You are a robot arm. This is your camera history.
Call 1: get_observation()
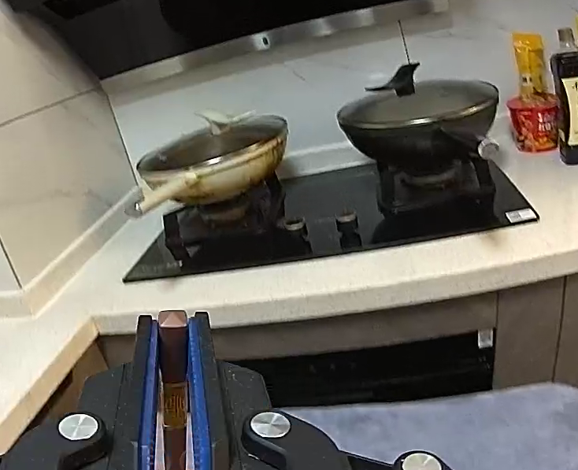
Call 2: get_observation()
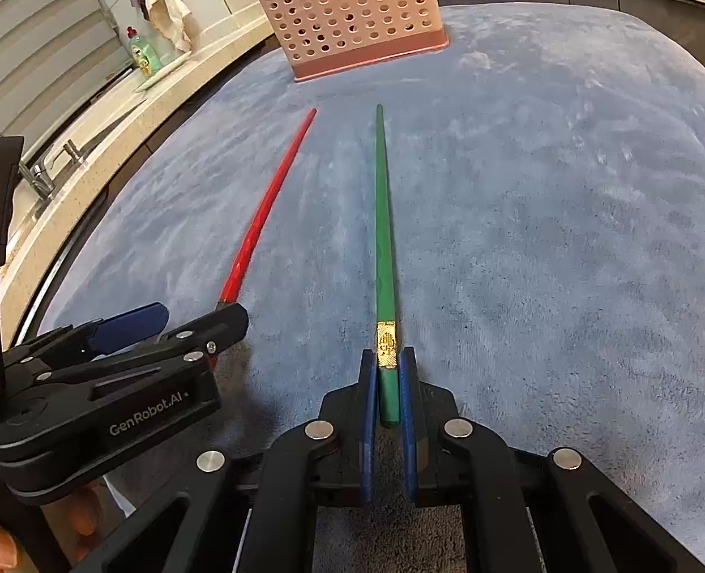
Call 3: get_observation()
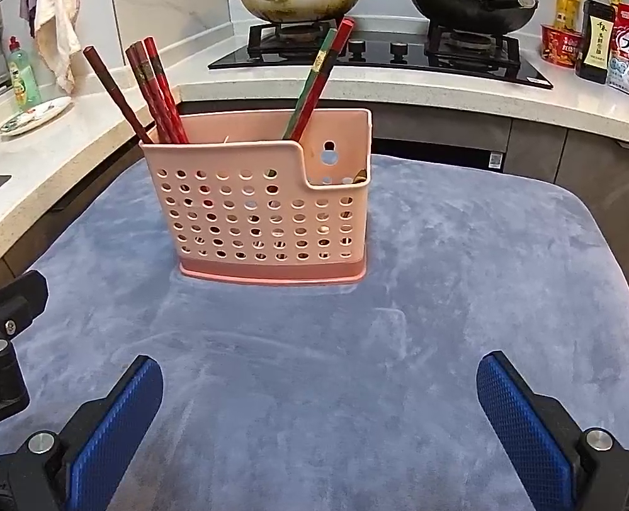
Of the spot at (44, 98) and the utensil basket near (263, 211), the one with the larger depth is the spot at (44, 98).
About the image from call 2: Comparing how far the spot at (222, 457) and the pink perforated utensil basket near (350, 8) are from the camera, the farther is the pink perforated utensil basket near (350, 8).
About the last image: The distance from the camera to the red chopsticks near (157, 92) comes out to 30.1 cm.
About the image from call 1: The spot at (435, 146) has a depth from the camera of 80.3 cm.
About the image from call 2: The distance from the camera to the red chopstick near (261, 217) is 21.3 cm.
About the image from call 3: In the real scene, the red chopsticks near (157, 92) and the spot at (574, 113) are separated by 68.7 cm, point to point.
